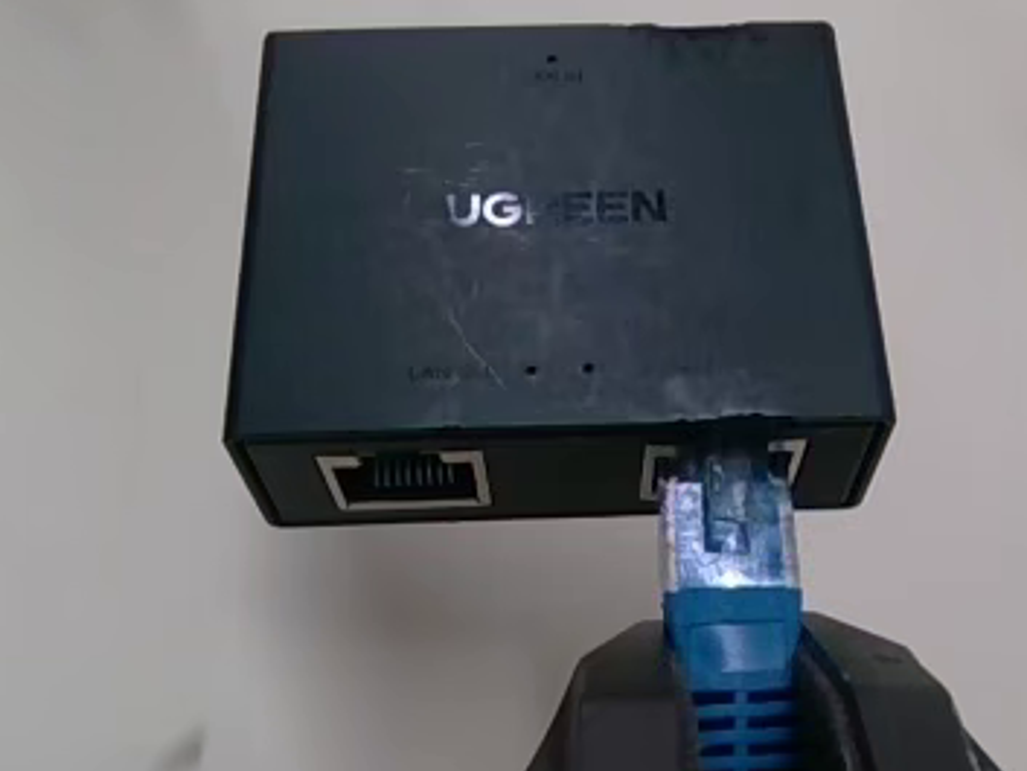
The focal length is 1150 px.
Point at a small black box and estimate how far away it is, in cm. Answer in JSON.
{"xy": [554, 260], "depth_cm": 10.1}
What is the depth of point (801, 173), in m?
0.107
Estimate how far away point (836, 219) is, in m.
0.105
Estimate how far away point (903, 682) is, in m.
0.082
